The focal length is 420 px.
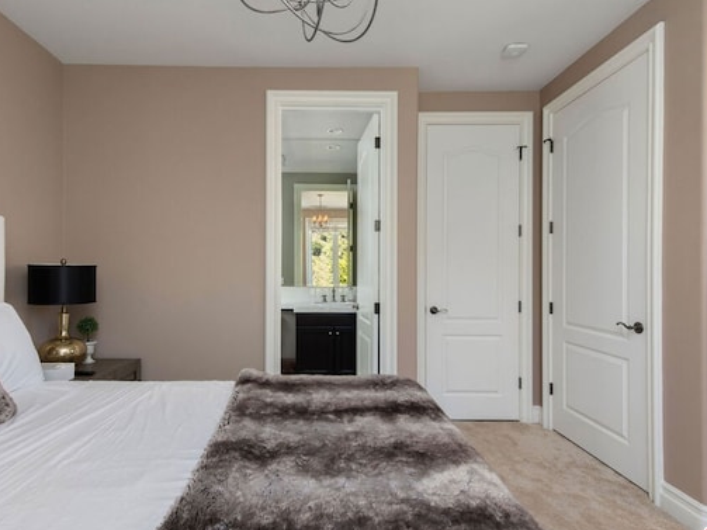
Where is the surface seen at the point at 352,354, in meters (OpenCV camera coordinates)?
(-0.03, 0.96, 4.46)

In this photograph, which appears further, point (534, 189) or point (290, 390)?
point (534, 189)

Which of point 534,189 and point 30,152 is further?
point 534,189

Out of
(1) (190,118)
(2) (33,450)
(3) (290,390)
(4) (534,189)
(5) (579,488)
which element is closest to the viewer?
(2) (33,450)

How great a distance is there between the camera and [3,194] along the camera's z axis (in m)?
2.25

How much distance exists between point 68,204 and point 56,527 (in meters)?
2.69

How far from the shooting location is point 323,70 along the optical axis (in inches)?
118

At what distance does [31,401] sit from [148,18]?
2.14 m

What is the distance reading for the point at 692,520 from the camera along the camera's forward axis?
6.88ft

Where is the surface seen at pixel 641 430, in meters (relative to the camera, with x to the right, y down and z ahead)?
(1.60, 0.93, 2.48)

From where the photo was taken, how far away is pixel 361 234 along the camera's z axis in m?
3.73

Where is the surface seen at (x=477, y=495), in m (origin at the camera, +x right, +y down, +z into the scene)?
(0.26, 0.50, 0.92)

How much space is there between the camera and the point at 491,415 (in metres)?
3.51

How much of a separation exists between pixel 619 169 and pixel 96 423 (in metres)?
2.98

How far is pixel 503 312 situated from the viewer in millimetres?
3524

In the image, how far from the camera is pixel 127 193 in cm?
286

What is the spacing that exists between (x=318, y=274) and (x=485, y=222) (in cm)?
210

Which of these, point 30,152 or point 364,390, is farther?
point 30,152

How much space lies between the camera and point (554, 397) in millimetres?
3335

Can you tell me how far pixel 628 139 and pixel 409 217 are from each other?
4.33 feet

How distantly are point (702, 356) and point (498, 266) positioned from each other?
156 centimetres

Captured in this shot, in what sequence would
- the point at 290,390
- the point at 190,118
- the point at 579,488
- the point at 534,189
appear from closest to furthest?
the point at 290,390 → the point at 579,488 → the point at 190,118 → the point at 534,189

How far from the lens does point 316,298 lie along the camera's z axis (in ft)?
16.1
